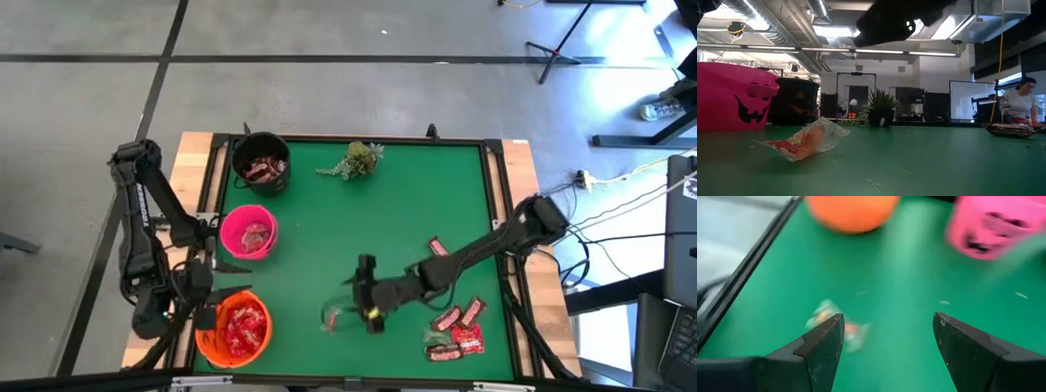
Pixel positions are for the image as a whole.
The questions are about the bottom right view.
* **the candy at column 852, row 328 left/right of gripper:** left
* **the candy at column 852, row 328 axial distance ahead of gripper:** 99 mm
